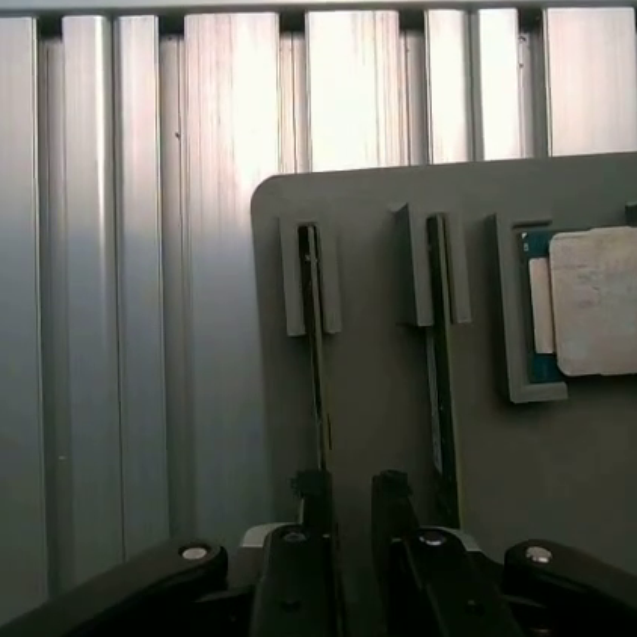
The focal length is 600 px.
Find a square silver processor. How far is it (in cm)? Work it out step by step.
Location: (615, 276)
Edges: (613, 228), (621, 373)
Size in pixels = √((621 − 613)² + (373 − 228)²) = 145 px
Real size ≈ 4.3 cm
Distance from the camera = focal length × real size / size in pixels = 600 × 4.3 / 145 = 17.8 cm
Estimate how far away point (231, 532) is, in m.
0.19
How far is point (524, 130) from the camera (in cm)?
19.9
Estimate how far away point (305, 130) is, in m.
0.20
